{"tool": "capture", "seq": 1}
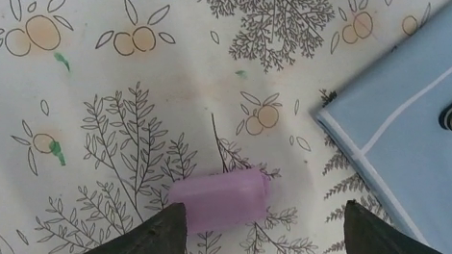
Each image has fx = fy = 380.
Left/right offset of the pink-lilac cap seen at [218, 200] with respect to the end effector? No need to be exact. left: 0.02 metres
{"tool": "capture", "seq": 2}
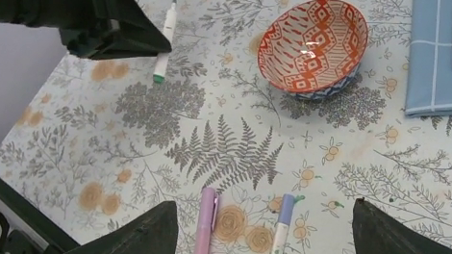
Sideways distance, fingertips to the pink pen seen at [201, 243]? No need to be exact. left: 0.07 metres
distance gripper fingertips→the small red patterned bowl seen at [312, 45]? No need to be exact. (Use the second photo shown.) 0.33 metres
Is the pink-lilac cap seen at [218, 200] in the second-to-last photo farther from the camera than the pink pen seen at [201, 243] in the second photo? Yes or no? no
